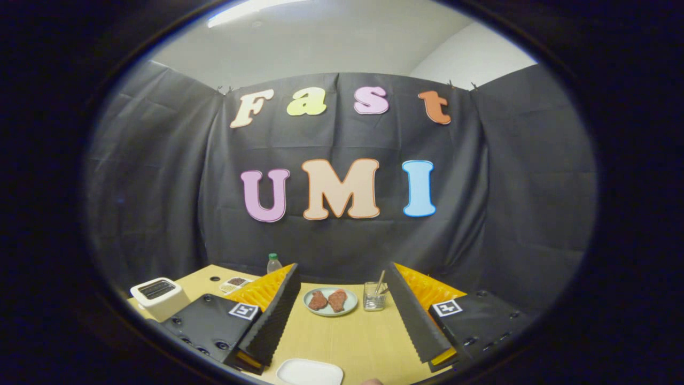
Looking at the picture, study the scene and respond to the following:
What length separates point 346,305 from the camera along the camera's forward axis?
0.525m

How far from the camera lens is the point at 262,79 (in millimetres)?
1071

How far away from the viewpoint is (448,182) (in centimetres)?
83.4

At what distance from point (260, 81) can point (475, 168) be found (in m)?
1.852

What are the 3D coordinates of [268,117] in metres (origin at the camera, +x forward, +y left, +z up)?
(0.844, 0.459, 0.545)

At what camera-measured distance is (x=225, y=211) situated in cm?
80.6

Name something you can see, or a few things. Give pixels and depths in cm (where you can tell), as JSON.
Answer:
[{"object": "wooden table", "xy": [347, 336]}, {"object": "pale green plate", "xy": [330, 301], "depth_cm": 53.3}, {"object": "green cap", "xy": [272, 255], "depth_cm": 55.1}, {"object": "clear glass", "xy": [374, 296]}, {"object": "white toaster", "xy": [159, 297]}]

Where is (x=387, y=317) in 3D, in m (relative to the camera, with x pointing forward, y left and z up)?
(0.447, -0.136, -0.453)

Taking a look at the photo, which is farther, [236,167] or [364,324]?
[236,167]

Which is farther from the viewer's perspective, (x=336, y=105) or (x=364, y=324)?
(x=336, y=105)

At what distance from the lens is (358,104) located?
85.6cm

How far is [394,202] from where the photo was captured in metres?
0.819

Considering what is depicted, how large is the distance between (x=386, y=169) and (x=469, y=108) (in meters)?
0.846

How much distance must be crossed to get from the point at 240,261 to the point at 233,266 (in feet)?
0.233

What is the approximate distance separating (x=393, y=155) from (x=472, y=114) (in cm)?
73.1

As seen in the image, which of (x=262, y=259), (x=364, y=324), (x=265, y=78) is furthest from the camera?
(x=265, y=78)

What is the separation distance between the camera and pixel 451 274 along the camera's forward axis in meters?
0.802

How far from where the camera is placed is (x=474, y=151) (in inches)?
31.18
